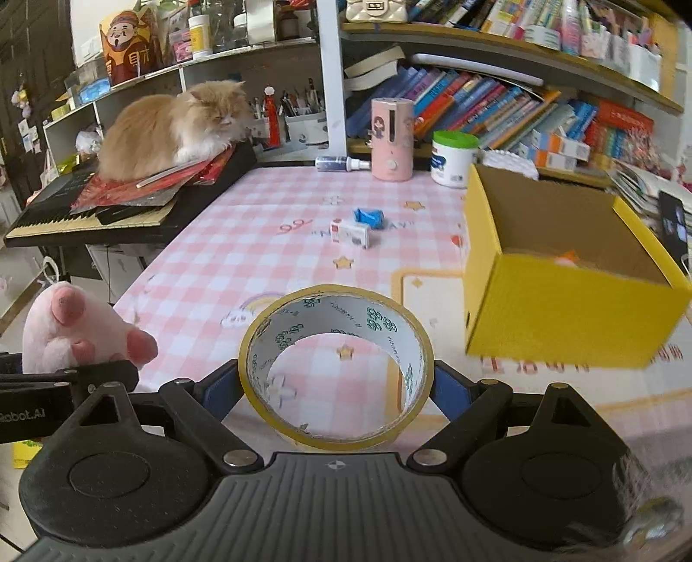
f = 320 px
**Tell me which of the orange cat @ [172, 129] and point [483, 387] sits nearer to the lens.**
point [483, 387]

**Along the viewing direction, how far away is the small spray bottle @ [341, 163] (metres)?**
0.641 m

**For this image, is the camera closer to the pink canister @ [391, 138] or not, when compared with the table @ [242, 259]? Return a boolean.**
false

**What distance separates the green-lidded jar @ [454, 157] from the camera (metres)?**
0.534 m

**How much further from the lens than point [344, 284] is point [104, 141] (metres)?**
0.181 m

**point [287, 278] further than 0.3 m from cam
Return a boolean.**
true

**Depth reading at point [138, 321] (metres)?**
0.343 m

